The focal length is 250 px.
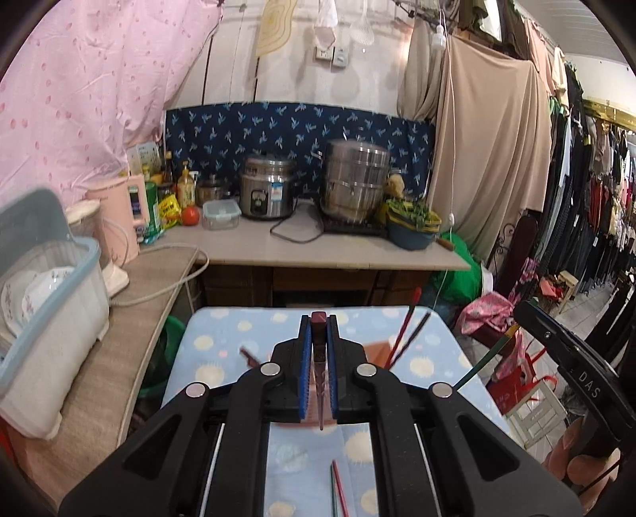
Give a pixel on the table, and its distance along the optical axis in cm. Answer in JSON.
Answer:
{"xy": [223, 341], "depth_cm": 49.5}

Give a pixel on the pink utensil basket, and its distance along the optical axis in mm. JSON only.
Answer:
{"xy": [378, 351], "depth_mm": 370}

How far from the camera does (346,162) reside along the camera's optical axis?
2.846 ft

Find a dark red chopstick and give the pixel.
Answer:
(318, 381)

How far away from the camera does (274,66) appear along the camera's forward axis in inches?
38.48

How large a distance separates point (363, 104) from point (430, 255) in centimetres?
89.3

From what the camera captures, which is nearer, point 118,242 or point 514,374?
point 118,242

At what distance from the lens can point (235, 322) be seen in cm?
55.3

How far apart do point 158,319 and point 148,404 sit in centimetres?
30.3

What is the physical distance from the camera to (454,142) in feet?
3.41

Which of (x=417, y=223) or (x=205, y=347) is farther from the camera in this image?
(x=417, y=223)

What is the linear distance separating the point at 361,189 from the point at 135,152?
1.00m

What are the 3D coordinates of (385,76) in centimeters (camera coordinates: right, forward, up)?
(38.3, 107.5, 103.7)

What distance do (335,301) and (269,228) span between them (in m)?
0.59

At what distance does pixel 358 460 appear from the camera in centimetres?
29.4

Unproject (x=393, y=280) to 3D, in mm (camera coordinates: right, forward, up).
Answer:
(323, 1020, -99)

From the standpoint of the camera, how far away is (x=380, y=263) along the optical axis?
82.9 cm

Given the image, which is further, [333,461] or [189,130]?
[189,130]

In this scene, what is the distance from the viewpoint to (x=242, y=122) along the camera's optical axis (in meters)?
1.02

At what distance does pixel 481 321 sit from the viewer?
100.0cm
